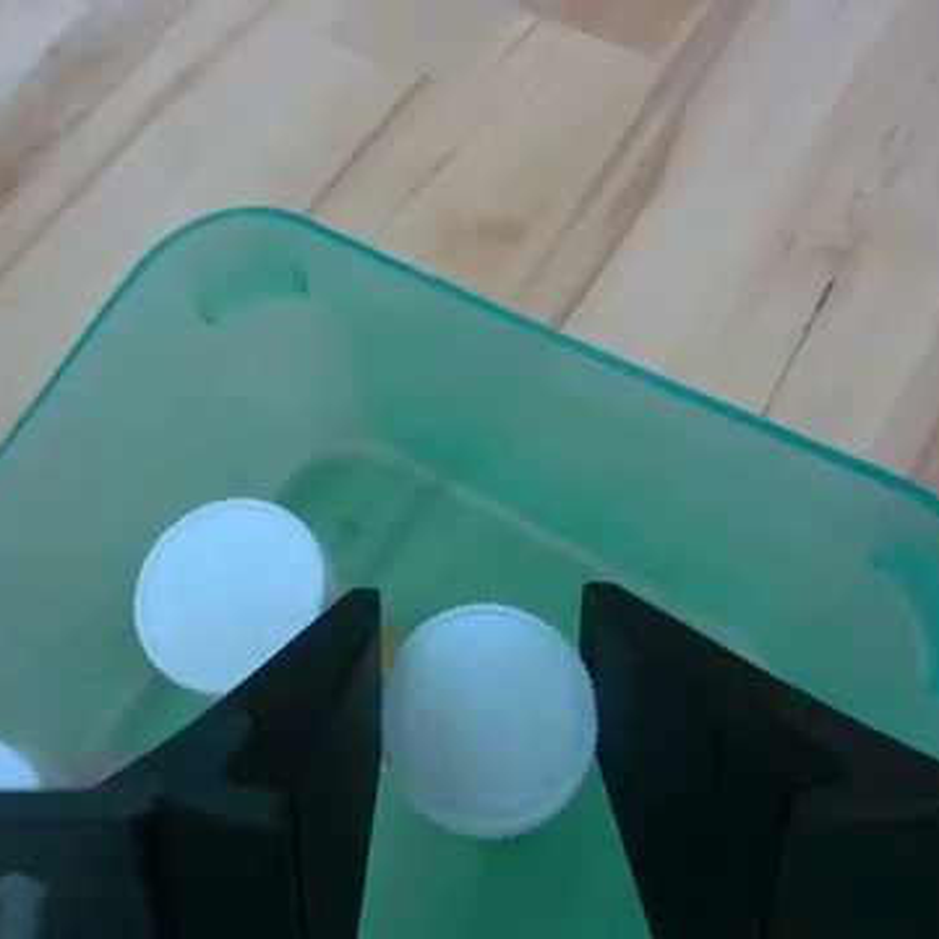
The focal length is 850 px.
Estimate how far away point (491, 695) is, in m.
0.099
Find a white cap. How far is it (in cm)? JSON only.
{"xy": [478, 718], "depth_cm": 9.8}
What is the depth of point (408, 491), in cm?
18.2
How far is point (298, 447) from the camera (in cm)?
18.8
